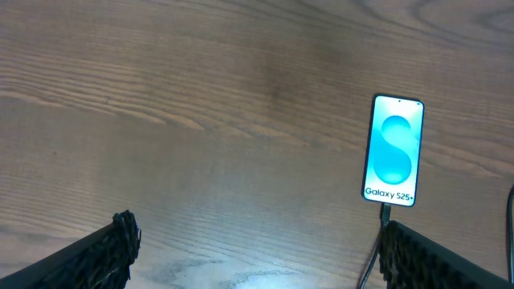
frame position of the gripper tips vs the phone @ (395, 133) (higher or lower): lower
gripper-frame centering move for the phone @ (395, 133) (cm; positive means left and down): -20, 8
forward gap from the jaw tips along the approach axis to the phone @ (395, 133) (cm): 28
